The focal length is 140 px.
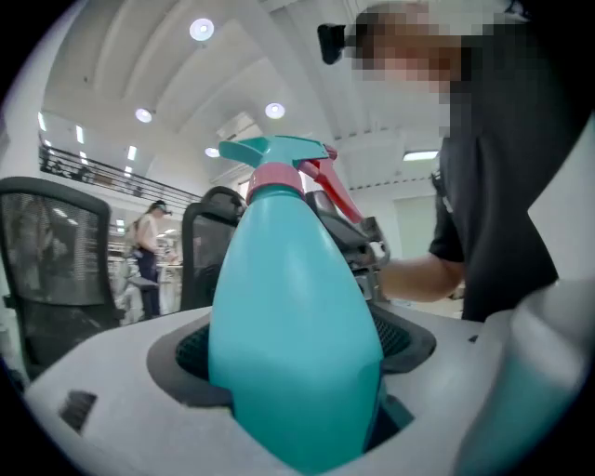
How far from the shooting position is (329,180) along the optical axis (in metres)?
0.132

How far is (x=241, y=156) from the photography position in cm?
12.0

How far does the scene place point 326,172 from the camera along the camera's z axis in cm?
12.9

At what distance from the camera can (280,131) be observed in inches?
99.67

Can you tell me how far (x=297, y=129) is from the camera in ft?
7.034

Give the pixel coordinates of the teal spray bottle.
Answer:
(293,315)
